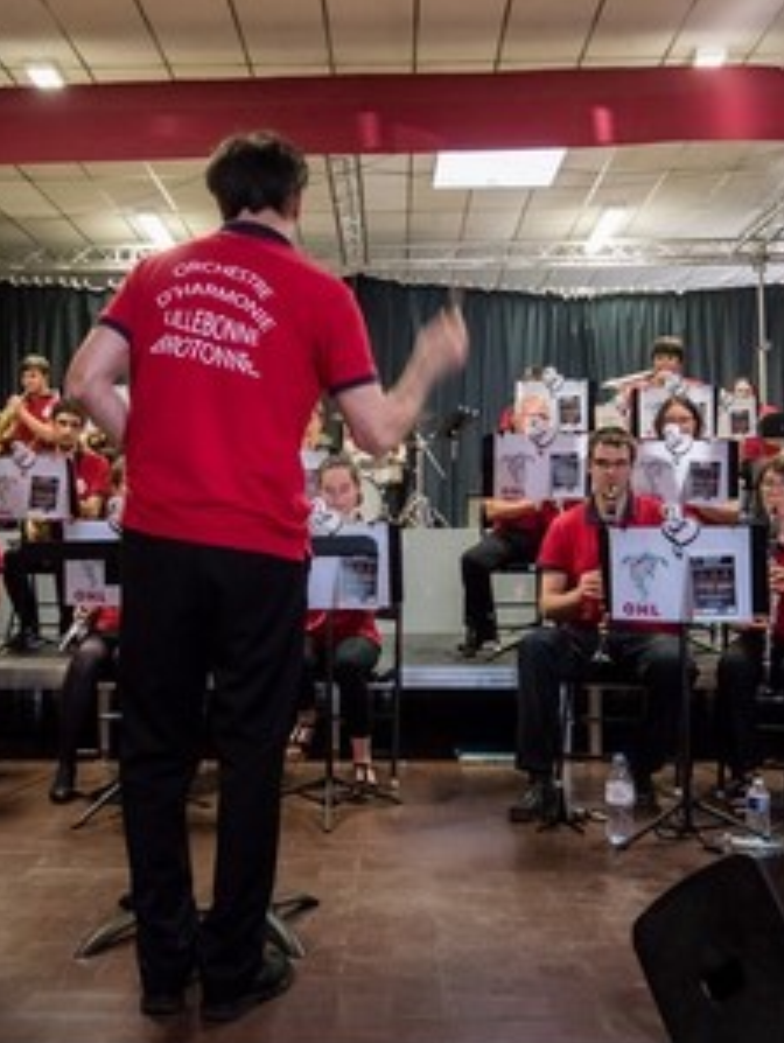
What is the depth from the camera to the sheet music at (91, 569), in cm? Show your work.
Opposite edges: (91, 520), (91, 608)
Actual size across the line of sight ≈ 35.4 cm
Apparent size = 608 - 520 = 88 px
Focal length ≈ 1160 px
Distance from the camera = focal length · actual size / apparent size = 1160 · 35.4 / 88 = 466.6 cm
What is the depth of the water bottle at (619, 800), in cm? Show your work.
Opposite edges: (619, 753), (619, 846)
Actual size across the line of sight ≈ 32.8 cm
Apparent size = 846 - 753 = 93 px
Distance from the camera = focal length · actual size / apparent size = 1160 · 32.8 / 93 = 409.1 cm
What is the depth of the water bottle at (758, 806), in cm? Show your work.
Opposite edges: (758, 775), (761, 838)
Actual size across the line of sight ≈ 21.3 cm
Apparent size = √((761 - 758)² + (838 - 775)²) = 63 px
Distance from the camera = focal length · actual size / apparent size = 1160 · 21.3 / 63 = 392.2 cm
